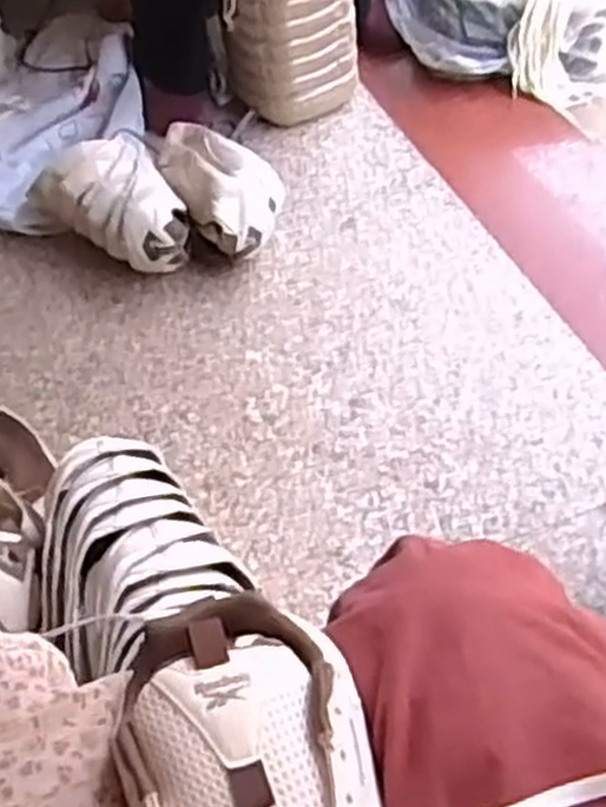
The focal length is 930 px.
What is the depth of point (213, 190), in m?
1.22
